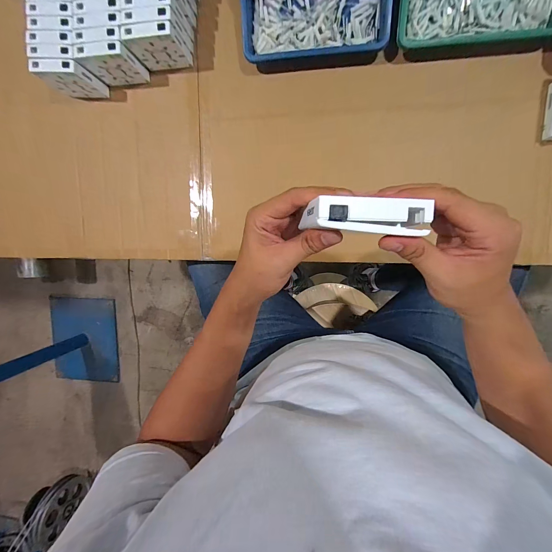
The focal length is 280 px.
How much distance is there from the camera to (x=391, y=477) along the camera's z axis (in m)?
0.198

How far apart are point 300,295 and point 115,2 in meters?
0.790

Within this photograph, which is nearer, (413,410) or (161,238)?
(413,410)

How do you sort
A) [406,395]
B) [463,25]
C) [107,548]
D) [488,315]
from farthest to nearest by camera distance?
[463,25] → [406,395] → [488,315] → [107,548]

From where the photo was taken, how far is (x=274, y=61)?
0.496 metres

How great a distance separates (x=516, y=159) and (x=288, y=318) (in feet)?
1.577

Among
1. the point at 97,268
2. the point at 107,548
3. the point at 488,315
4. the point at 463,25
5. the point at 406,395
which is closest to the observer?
the point at 107,548

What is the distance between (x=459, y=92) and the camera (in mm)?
475

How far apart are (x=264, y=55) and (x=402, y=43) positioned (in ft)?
0.753

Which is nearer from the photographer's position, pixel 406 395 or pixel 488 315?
pixel 488 315

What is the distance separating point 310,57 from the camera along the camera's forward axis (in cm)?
49.0

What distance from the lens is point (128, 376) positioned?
4.709ft

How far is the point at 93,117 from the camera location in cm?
58.1

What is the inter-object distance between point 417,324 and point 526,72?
17.17 inches

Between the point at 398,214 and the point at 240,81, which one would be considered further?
the point at 240,81

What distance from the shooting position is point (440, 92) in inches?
18.89

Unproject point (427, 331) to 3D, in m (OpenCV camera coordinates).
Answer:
(0.259, 0.096, 0.476)

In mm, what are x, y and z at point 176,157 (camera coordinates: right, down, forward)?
(-200, -238, 559)

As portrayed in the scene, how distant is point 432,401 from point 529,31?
55.7 centimetres

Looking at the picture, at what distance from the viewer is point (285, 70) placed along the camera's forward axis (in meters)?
0.507

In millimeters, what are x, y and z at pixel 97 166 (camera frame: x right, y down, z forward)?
(-376, -230, 584)

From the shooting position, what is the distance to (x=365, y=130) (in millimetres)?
530

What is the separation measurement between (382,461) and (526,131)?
22.26 inches
